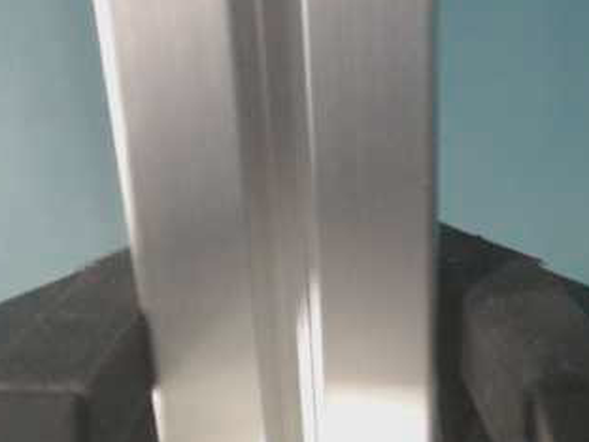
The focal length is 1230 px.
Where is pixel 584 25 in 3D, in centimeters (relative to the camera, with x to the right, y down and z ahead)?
(10.3, -6.9, 43.2)

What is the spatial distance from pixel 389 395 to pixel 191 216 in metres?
0.03

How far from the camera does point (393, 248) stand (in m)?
0.12

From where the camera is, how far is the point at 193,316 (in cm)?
11.9

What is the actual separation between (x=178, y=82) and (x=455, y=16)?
336mm

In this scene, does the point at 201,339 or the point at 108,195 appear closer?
the point at 201,339

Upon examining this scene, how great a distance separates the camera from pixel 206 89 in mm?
109

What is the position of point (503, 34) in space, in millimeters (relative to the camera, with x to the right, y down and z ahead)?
(74, -66, 435)

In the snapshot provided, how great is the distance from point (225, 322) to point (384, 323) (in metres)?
0.01

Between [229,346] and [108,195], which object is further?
[108,195]

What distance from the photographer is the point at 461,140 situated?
1.493 feet

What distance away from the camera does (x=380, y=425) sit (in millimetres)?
124

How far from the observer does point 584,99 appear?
0.45 m

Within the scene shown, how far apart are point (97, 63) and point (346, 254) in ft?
1.12

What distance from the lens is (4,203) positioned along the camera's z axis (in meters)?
0.47

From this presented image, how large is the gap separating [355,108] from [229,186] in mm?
14

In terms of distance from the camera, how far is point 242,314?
0.389ft

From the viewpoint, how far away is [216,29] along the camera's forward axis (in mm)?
107

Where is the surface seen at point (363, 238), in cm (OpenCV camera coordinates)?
(0.6, 0.2, 11.6)

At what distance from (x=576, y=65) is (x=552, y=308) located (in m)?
0.35
